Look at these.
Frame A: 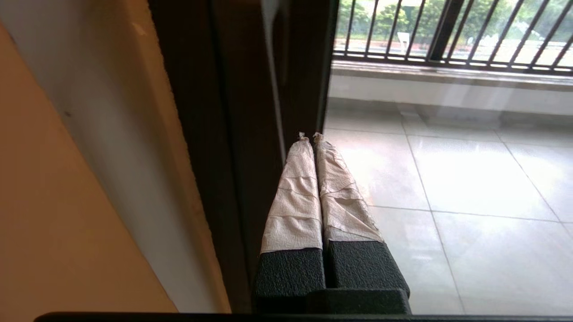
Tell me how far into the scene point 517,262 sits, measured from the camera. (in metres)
roughly 1.23 metres
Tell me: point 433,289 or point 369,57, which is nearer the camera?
point 433,289
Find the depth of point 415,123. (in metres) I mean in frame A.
roughly 1.88 metres
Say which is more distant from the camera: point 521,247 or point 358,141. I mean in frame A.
point 358,141
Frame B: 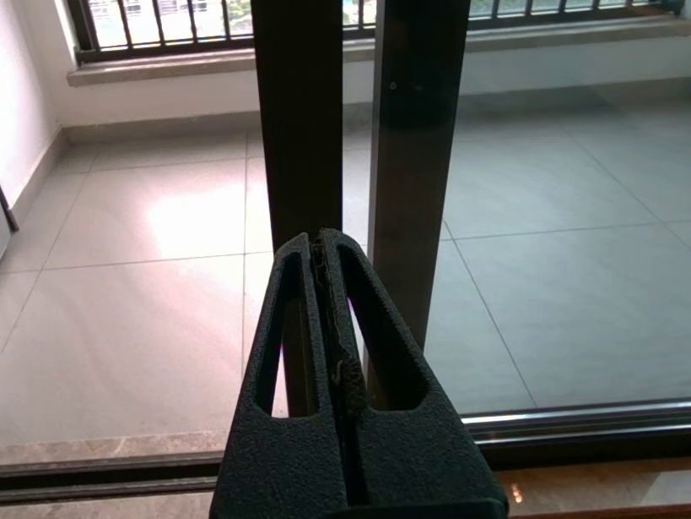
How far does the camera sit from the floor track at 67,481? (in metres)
roughly 0.95 metres
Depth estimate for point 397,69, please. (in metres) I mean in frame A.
roughly 1.91 metres
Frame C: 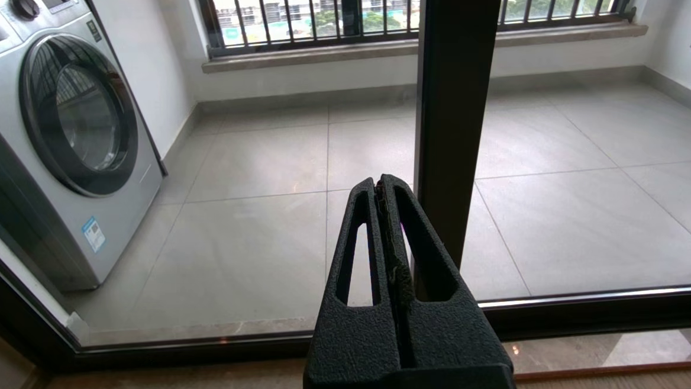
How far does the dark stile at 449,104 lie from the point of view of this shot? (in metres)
roughly 0.58 metres
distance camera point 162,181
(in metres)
roughly 1.71 metres
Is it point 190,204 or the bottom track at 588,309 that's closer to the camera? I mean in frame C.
the bottom track at 588,309
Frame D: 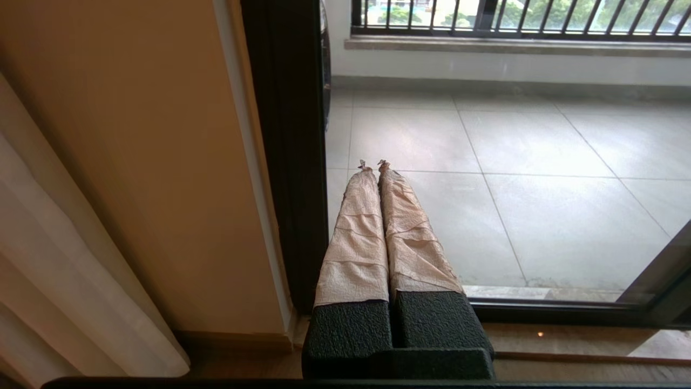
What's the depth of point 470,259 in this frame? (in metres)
roughly 1.22 metres
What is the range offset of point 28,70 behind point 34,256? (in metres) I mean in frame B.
roughly 0.39 metres
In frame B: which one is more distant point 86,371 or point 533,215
point 533,215
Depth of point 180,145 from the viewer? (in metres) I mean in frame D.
roughly 0.42 metres
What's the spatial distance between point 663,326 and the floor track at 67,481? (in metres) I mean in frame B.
roughly 1.37 metres
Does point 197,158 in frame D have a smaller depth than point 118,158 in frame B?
yep
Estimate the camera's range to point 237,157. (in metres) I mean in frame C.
roughly 1.81 metres
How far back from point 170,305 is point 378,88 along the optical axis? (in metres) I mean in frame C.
roughly 1.01 metres
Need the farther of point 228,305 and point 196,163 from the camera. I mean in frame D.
point 228,305
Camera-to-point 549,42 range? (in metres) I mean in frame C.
roughly 2.05 metres
